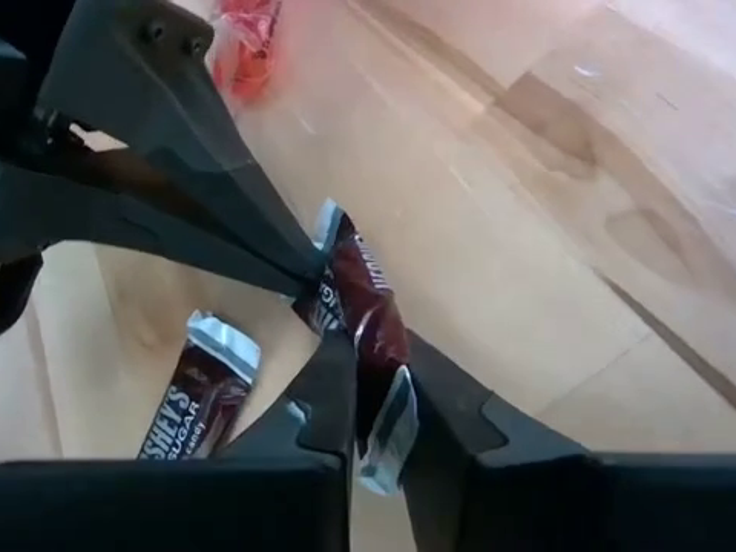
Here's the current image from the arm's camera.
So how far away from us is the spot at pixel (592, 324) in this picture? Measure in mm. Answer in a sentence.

The camera is separated from the spot at pixel (592, 324) by 104 millimetres.

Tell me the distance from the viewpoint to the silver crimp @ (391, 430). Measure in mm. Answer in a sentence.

The estimated depth of the silver crimp @ (391, 430) from the camera is 94 millimetres.

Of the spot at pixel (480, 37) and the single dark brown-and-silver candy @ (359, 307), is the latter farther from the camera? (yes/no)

No

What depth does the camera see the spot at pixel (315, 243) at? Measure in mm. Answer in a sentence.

The spot at pixel (315, 243) sits 139 millimetres from the camera.

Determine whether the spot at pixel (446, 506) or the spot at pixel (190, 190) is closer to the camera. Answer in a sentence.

Of the spot at pixel (446, 506) and the spot at pixel (190, 190), the shallower in depth is the spot at pixel (446, 506).

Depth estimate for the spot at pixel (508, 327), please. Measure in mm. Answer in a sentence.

Seen from the camera, the spot at pixel (508, 327) lies at a depth of 112 millimetres.

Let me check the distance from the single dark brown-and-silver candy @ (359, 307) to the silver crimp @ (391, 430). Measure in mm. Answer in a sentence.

The single dark brown-and-silver candy @ (359, 307) and the silver crimp @ (391, 430) sit about 29 millimetres from each other.

